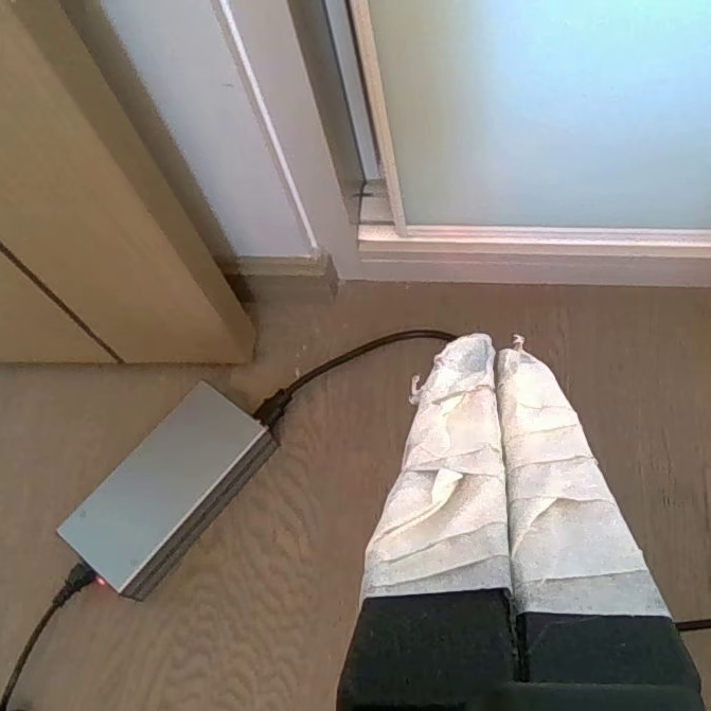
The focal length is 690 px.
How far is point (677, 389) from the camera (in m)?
0.784
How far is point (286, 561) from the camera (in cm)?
73.4
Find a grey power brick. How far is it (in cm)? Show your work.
Pixel: (167, 486)
Opposite edges: (93, 571), (241, 409)
Size in pixels = √((241 - 93)² + (571 - 409)²) = 219 px
Actual size ≈ 21.8 cm
Depth = focal length × actual size / size in pixels = 690 × 21.8 / 219 = 68.7 cm
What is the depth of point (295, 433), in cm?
79.3
